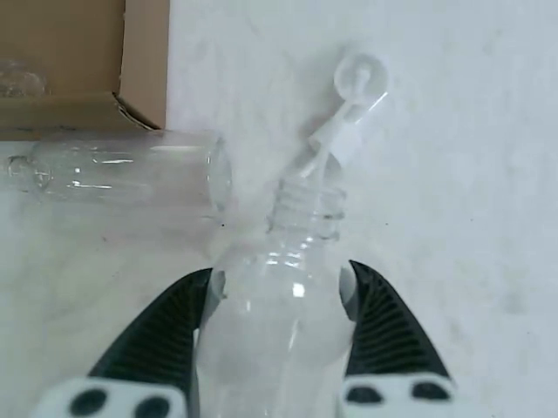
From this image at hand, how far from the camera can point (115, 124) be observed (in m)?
0.19

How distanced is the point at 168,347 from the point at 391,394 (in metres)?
0.05

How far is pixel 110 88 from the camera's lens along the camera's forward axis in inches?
8.47

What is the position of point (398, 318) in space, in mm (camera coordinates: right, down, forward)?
(28, 28, 100)

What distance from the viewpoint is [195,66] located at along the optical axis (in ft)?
0.70

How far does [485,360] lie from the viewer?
18.9cm

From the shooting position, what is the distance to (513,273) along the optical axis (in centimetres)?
19.0

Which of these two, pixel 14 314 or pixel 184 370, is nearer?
pixel 184 370

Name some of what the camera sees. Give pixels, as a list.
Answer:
- clear bottle (276, 330)

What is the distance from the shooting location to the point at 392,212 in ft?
0.65

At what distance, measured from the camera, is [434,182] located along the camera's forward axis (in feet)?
0.64

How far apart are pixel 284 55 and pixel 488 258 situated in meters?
0.15

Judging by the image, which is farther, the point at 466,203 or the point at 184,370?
the point at 466,203

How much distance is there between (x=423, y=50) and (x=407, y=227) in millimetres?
91

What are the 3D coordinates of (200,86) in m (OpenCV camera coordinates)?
(-0.046, -0.066, 0.212)

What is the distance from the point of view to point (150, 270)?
0.683ft

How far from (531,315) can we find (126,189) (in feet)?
0.70
